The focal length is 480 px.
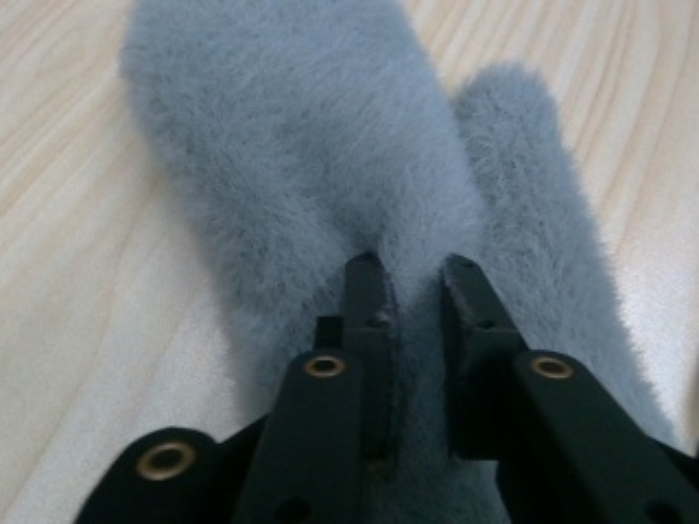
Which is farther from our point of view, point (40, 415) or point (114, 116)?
point (114, 116)

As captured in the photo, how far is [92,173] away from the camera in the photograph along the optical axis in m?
0.134

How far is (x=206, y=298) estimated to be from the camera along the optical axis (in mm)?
114

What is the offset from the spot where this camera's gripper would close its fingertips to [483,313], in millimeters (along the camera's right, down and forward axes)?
(9, 1, -32)

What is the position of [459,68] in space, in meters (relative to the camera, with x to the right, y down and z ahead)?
(0.036, -0.064, 0.154)

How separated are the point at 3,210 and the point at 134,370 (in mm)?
59

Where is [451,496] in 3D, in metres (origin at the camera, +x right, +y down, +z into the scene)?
(0.018, 0.042, 0.085)

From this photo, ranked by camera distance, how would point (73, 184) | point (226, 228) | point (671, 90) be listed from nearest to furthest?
point (226, 228) < point (73, 184) < point (671, 90)

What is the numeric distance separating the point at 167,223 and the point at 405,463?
85 mm

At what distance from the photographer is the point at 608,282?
11.6cm

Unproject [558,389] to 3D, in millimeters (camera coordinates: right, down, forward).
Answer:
(29, 18, 65)

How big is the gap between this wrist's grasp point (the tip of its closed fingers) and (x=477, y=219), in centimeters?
2.5

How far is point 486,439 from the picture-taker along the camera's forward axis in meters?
0.081

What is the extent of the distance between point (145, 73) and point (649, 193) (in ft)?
0.478

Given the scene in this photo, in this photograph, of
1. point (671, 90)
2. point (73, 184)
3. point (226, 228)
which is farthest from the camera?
point (671, 90)

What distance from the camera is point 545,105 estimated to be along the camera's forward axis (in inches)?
5.49

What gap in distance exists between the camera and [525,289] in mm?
106

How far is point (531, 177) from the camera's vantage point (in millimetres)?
121

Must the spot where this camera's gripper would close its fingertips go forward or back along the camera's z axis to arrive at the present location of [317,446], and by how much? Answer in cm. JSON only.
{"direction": "back", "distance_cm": 5.8}

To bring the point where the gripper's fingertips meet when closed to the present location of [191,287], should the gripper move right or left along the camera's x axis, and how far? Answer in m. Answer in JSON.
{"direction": "left", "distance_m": 0.053}

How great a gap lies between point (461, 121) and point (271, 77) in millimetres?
55

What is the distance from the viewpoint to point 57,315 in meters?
0.119

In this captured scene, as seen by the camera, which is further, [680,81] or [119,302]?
[680,81]

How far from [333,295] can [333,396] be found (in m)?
0.038

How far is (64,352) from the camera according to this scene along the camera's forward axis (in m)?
0.116
